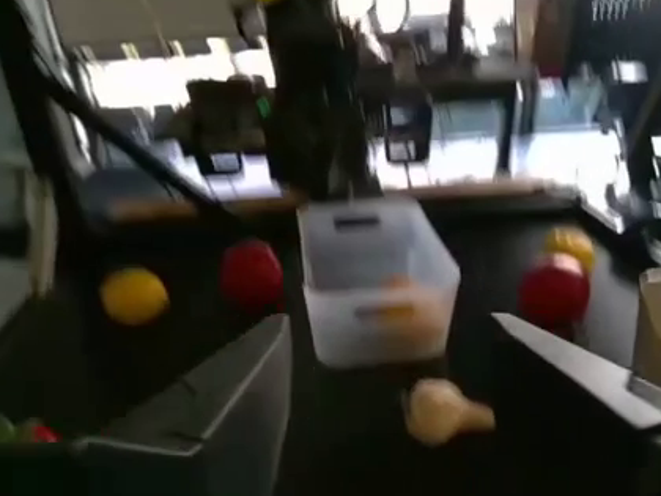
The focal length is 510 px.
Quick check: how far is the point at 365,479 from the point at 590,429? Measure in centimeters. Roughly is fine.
About 33 centimeters
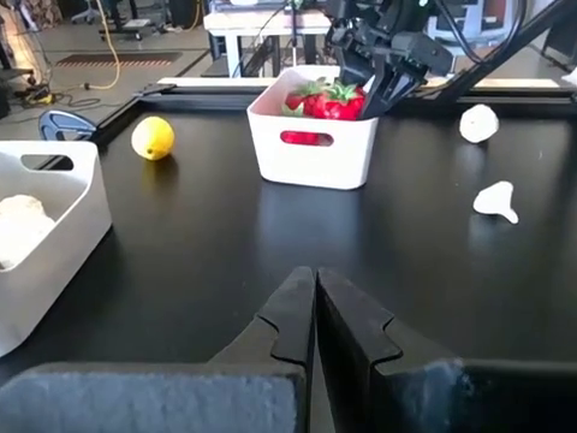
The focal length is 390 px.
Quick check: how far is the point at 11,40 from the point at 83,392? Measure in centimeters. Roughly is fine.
About 494 centimeters
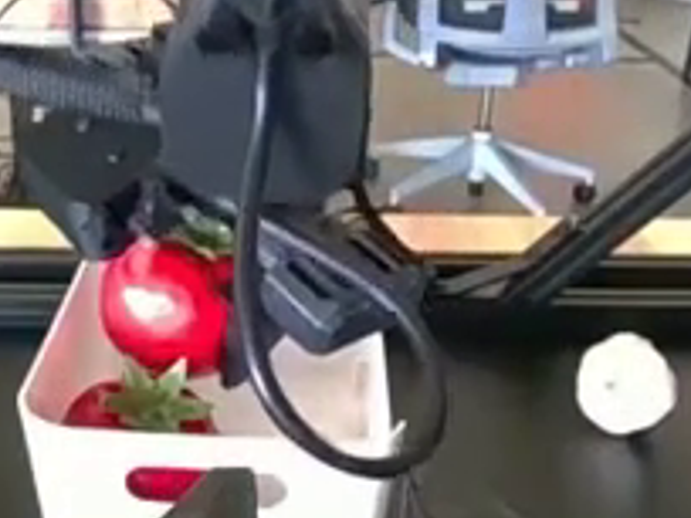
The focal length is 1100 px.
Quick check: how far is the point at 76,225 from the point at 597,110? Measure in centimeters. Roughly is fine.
About 347 centimeters
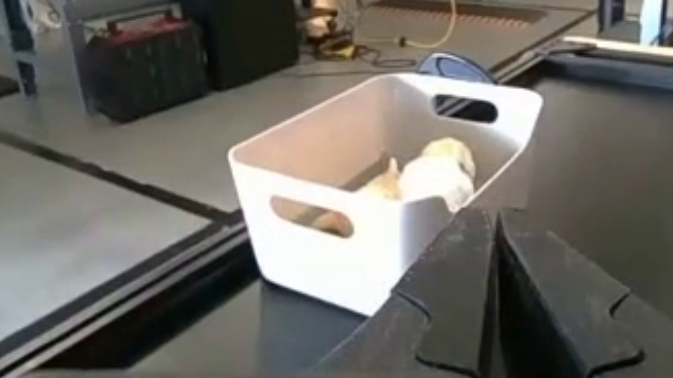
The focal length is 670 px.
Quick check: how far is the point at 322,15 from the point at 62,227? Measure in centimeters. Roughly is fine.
About 251 centimeters
